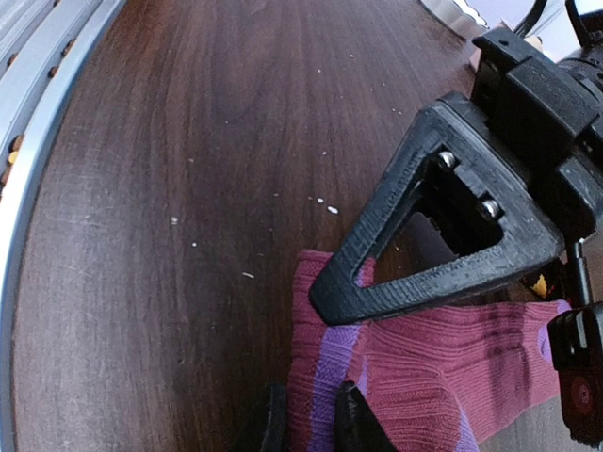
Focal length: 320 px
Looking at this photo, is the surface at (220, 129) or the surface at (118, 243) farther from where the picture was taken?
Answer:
the surface at (220, 129)
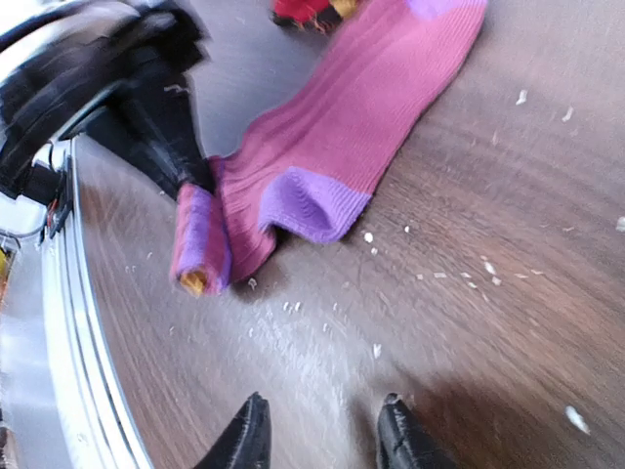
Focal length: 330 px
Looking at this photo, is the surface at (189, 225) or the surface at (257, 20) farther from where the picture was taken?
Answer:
the surface at (257, 20)
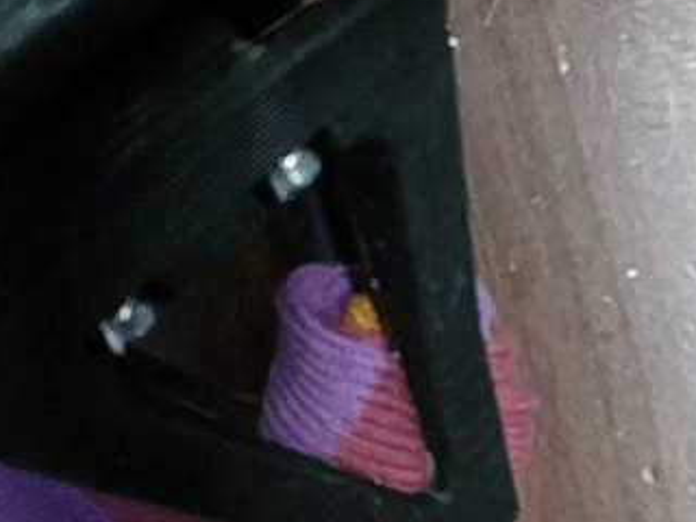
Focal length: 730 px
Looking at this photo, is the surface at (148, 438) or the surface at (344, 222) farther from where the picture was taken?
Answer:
the surface at (344, 222)
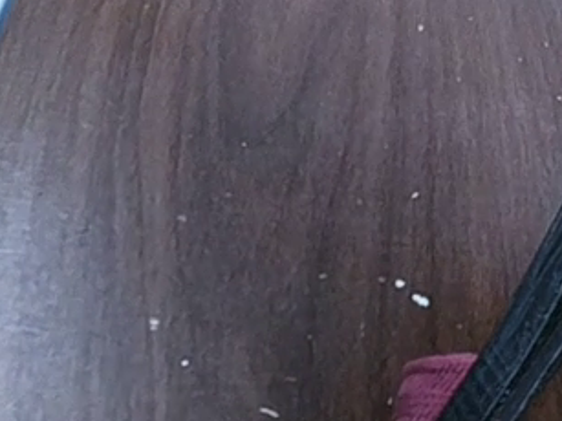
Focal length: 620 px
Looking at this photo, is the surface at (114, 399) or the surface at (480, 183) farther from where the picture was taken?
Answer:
the surface at (480, 183)
